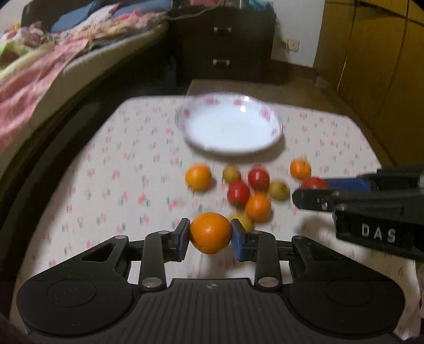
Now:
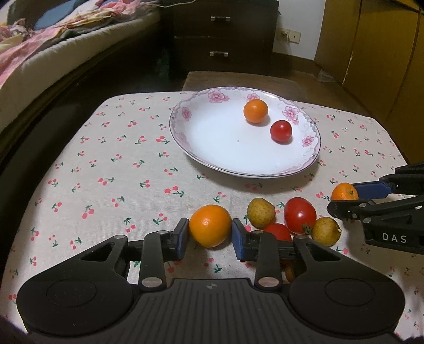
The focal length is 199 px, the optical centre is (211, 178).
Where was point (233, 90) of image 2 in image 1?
[224, 95]
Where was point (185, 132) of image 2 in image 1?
[185, 126]
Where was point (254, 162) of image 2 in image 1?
[232, 146]
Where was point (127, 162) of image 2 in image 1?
[144, 144]
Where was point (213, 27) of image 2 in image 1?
[216, 37]
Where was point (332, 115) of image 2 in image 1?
[304, 114]
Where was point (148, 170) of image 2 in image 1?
[159, 149]
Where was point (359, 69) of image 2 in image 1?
[351, 75]
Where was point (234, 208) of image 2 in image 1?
[215, 173]
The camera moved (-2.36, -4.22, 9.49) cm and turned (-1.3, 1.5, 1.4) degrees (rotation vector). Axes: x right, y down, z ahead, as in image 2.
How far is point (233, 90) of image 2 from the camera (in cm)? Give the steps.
Match in image 1: (224, 95)
Lens distortion: too large to triangulate
Estimated depth: about 28.3 cm
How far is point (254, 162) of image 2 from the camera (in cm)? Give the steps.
Match in image 1: (232, 146)
Lens distortion: small
Without the rotation = (232, 146) rotated by (1.3, -1.5, -1.4) degrees = (226, 141)
Shift in x = 226 - 254 = -28 px
Pixels from centre = 226 - 211 = 15 px
Depth = (focal length * move right - pixels from centre * move ahead) / shift = (199 * (-2.36) - 15 * 9.49) / (-28) = (-469.64 - 142.35) / (-28) = -611.99 / (-28) = 21.9 cm
